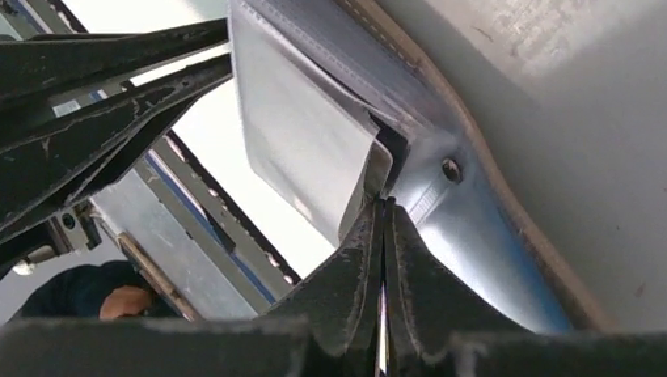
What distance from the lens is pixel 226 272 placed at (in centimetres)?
43.2

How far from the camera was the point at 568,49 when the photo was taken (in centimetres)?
10.1

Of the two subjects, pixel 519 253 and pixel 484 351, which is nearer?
pixel 484 351

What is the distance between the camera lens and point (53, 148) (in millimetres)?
151

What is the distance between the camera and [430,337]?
0.068 metres

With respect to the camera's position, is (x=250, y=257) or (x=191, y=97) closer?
(x=191, y=97)

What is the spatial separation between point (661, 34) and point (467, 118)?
48 mm

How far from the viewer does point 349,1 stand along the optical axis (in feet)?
0.429

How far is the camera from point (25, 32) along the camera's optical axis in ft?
1.428

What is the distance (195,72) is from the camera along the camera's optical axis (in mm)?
170

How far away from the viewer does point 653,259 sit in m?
0.118

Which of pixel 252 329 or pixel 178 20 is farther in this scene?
pixel 178 20

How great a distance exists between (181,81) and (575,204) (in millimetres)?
113

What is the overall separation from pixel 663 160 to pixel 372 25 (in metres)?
0.069

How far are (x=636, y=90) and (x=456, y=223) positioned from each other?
0.176 feet

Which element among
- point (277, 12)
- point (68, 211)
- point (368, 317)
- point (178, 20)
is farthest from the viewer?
point (178, 20)

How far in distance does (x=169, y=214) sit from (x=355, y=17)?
1.138 feet

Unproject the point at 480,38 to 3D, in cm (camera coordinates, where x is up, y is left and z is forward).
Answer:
(3.2, -3.1, 11.6)

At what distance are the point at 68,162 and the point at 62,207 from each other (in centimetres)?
3.9

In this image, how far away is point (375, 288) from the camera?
0.300 feet

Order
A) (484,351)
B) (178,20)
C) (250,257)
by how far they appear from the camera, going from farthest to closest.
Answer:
(250,257) → (178,20) → (484,351)

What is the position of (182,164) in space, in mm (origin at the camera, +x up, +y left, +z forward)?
(15, 90, 352)

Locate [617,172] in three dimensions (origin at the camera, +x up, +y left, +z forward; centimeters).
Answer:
(0.3, -5.8, 11.1)
